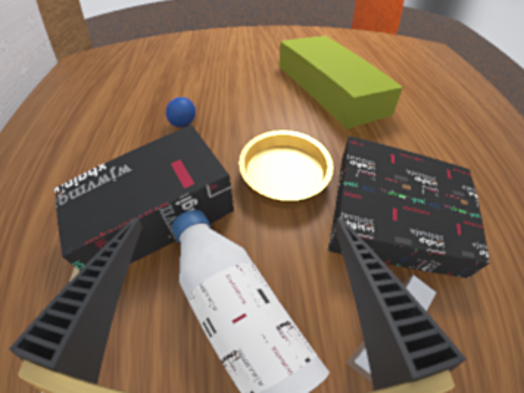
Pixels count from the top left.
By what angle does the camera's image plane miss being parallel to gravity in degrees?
~54°
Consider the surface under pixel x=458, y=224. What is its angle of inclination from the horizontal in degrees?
~0°
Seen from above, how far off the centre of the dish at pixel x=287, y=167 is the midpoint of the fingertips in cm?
~13.8 cm
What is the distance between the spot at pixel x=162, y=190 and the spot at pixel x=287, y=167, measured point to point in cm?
~13.9 cm
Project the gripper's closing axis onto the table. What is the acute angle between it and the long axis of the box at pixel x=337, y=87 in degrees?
~67°
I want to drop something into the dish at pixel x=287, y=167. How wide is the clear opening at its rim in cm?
~8.6 cm
